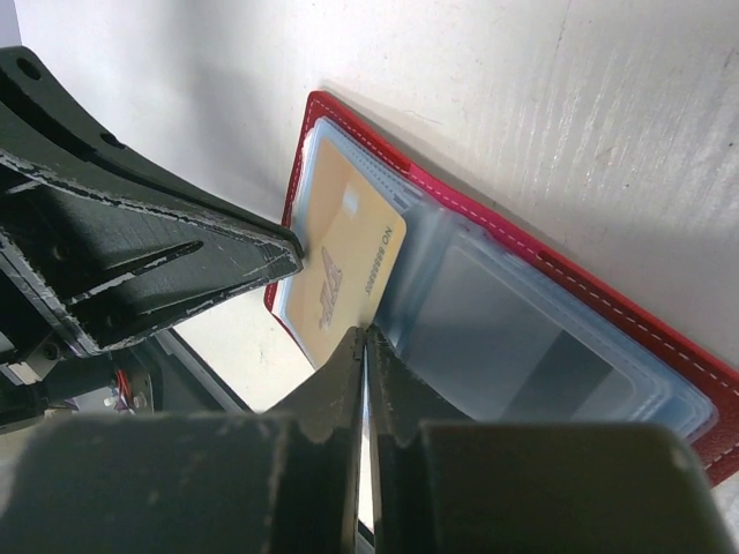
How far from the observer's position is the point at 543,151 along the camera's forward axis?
11.5 centimetres

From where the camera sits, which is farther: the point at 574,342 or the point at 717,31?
the point at 574,342

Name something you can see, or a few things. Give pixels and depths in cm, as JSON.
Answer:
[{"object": "gold card", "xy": [342, 248], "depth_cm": 16.0}]

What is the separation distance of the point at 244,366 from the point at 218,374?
3.9cm

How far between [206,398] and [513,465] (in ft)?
1.01

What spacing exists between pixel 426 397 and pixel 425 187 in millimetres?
72

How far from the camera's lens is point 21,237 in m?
0.14

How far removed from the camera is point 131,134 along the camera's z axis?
30.5 cm

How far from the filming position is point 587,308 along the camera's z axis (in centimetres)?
10.8

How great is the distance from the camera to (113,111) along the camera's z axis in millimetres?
322

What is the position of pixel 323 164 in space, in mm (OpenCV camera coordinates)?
(-17, -43, 164)

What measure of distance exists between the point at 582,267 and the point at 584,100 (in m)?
0.04

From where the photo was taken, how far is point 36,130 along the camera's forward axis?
0.14 m

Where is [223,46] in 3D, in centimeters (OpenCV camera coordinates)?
(-6.8, -11.0, 20.7)

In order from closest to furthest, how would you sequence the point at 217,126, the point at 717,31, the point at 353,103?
the point at 717,31 < the point at 353,103 < the point at 217,126

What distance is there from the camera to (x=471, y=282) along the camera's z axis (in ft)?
0.42

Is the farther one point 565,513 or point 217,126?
point 217,126

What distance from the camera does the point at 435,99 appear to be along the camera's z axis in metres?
0.13
